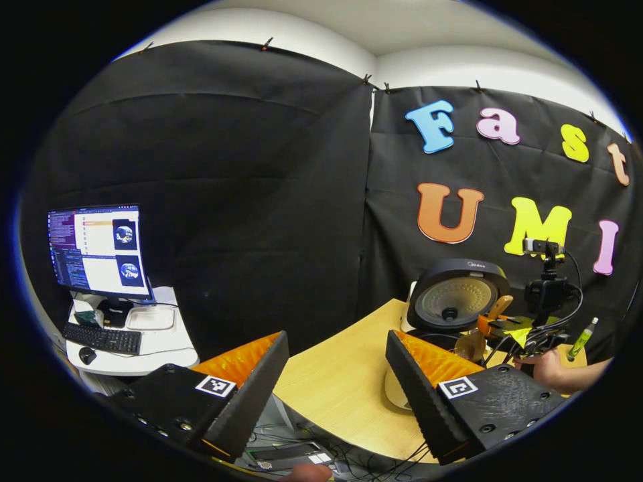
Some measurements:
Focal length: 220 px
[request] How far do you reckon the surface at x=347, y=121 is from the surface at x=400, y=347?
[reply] 107.9 cm
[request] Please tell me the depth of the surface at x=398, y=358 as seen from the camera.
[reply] 10.8 cm
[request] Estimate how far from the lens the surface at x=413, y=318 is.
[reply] 43.8 cm
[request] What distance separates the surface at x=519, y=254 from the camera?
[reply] 61.5 cm
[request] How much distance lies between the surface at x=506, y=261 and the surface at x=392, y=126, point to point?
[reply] 95.2 cm
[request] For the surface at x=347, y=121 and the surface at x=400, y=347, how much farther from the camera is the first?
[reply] 78.1 cm
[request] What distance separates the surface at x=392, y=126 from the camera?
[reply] 94.6 cm
